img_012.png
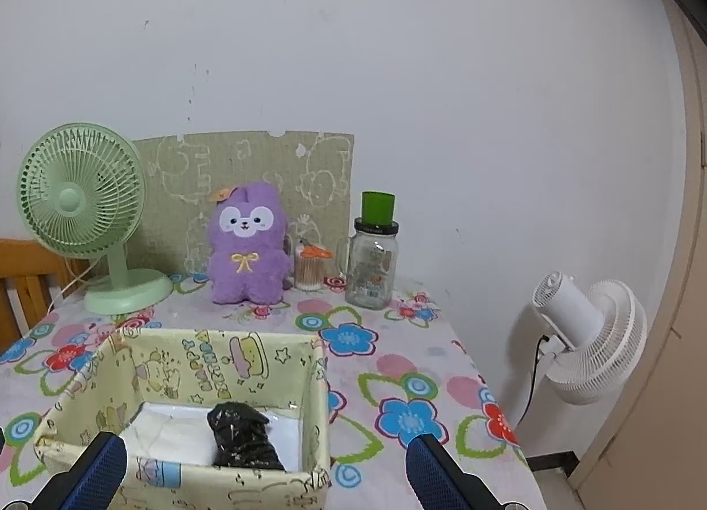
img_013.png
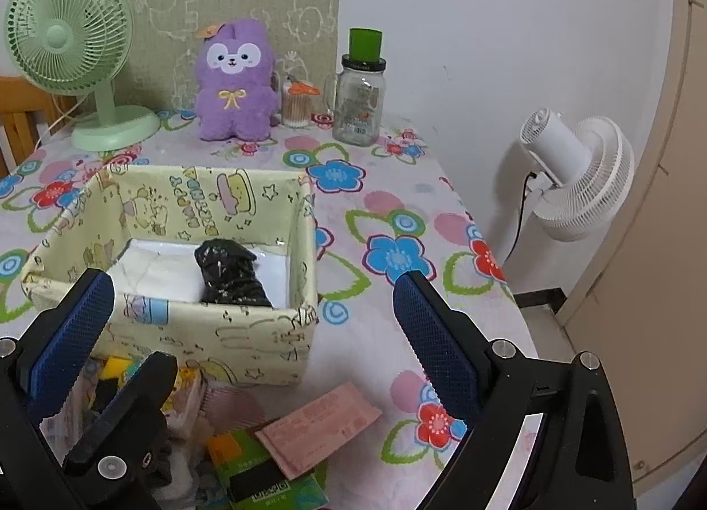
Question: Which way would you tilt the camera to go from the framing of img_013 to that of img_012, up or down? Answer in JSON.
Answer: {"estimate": "up"}

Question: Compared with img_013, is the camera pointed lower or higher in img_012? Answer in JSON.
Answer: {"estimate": "higher"}

